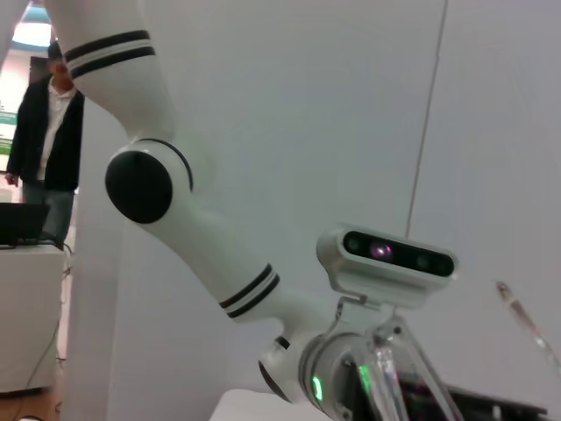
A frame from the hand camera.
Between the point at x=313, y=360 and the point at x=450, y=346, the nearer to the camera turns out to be the point at x=313, y=360.
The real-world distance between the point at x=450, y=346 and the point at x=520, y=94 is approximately 35.2 cm.
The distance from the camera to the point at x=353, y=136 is 70.7 cm.
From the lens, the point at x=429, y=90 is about 69.6 cm away.
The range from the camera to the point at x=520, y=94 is 69.2 cm.
